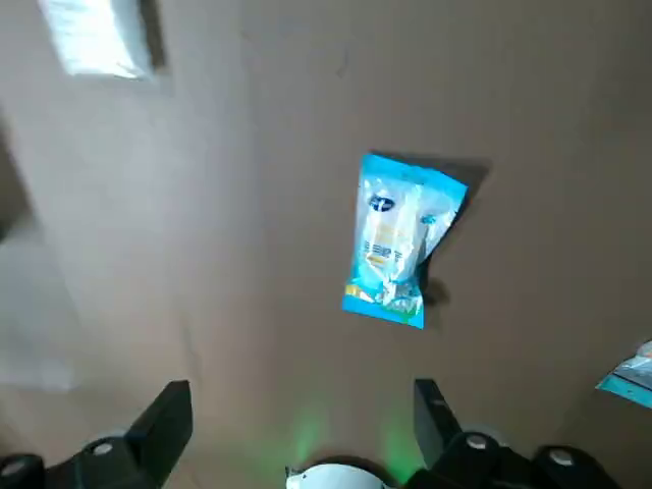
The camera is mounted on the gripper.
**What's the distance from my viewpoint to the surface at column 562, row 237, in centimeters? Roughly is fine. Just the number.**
36

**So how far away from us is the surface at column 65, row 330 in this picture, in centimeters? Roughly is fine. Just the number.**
55

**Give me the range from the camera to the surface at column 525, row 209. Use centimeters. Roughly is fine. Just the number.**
35

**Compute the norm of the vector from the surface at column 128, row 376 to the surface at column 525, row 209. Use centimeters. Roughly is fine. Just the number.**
57

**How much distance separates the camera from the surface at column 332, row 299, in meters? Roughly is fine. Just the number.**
0.44

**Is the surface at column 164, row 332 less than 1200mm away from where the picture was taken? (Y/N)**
Y

